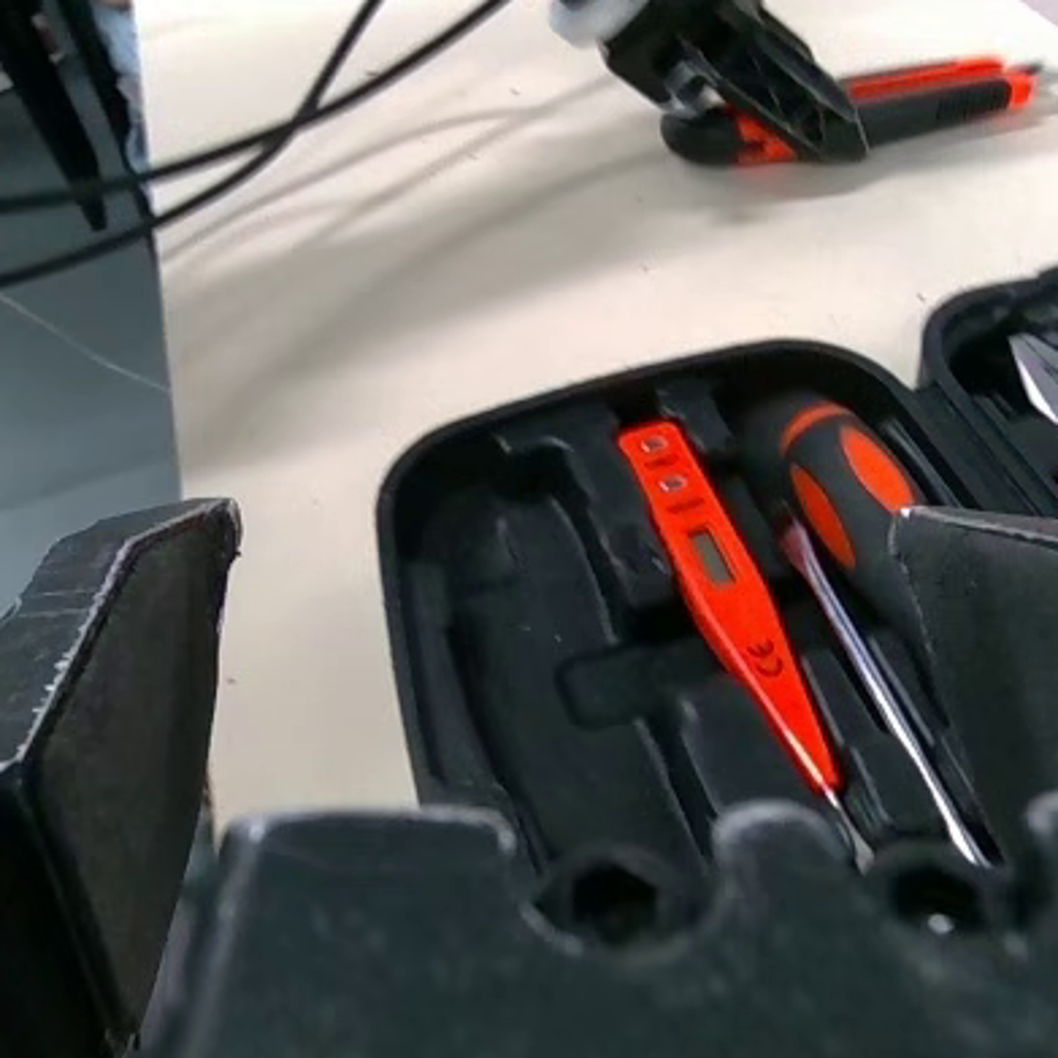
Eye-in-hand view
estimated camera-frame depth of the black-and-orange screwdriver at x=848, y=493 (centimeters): 25.2
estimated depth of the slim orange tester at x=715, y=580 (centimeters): 24.4
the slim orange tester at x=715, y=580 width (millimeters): 18
